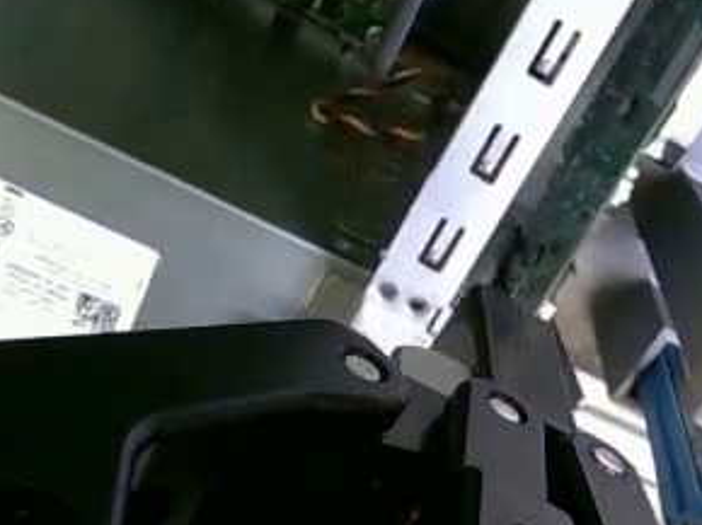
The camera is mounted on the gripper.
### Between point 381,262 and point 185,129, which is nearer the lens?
Point 381,262.

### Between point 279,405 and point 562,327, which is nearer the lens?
Point 279,405.

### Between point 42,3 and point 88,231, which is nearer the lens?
Point 88,231.

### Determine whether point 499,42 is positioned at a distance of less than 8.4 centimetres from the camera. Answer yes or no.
No.

